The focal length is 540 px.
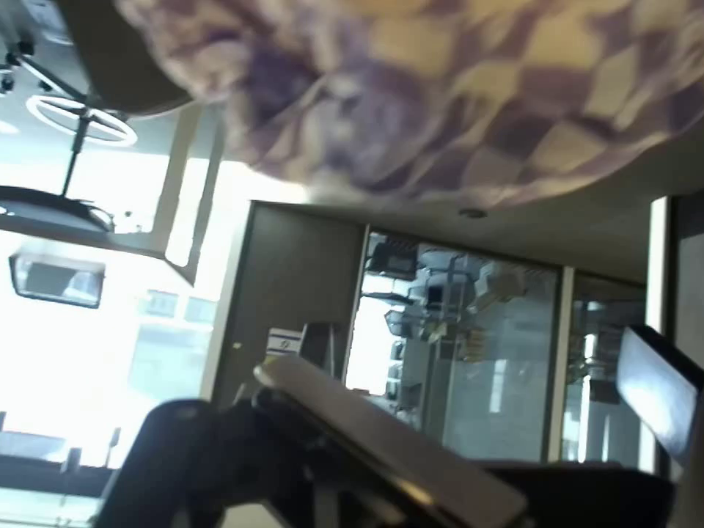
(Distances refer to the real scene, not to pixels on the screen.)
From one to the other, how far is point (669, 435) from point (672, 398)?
10 mm

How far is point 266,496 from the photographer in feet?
0.369

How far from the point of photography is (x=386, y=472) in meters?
0.082

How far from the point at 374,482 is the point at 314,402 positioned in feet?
0.085

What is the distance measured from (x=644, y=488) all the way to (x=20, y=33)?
3.439m

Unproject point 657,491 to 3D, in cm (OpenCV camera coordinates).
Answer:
(5.0, 3.8, 8.7)

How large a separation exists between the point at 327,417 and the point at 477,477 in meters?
0.031

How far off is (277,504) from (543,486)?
0.054 meters

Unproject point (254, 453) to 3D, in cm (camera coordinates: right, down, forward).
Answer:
(-2.0, 3.9, 11.0)

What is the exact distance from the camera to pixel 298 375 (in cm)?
11.7

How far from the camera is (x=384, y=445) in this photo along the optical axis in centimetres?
8.7

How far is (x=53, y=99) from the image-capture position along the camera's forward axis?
3.338 metres

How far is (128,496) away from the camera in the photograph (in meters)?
0.081

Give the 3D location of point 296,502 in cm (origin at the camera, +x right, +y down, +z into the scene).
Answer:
(-1.1, 4.9, 11.0)

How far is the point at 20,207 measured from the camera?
8.841ft

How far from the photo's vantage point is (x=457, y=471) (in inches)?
3.25

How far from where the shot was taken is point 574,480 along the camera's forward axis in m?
0.089
